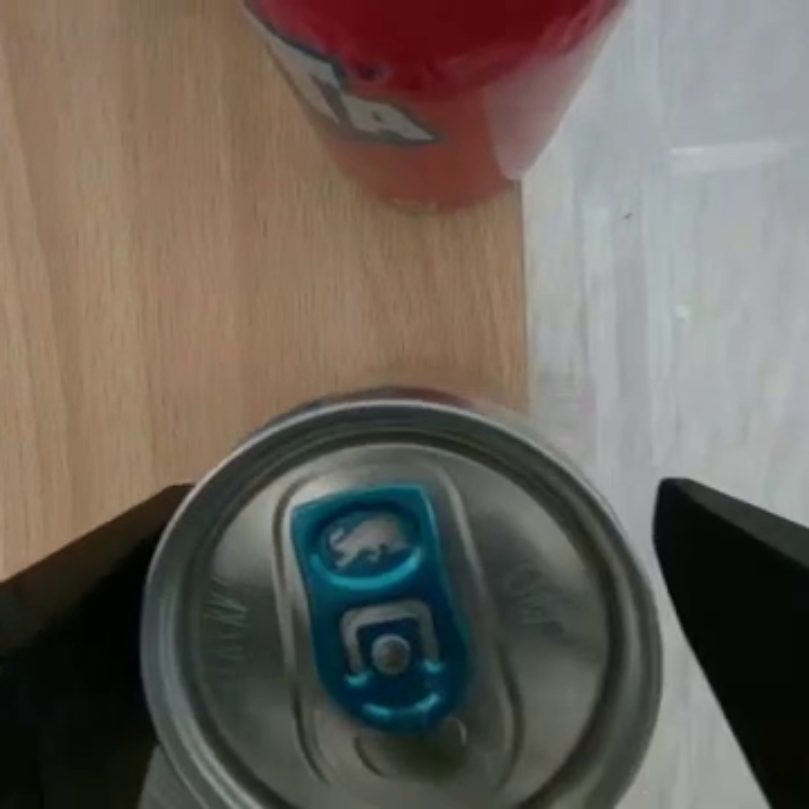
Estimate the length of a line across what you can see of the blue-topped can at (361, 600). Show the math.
Actual size: about 5.0 cm
Edge pixels: (147, 600), (650, 600)
Size in pixels = 650 - 147 = 503 px
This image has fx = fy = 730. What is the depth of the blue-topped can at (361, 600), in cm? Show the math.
Distance from the camera = focal length * actual size / size in pixels = 730 * 5.0 / 503 = 7.3 cm
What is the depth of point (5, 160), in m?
0.210
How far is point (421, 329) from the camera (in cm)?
20.2
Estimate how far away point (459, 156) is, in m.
0.131
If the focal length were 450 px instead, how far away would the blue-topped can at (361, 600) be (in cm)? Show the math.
Distance from the camera = focal length * actual size / size in pixels = 450 * 5.0 / 503 = 4.5 cm
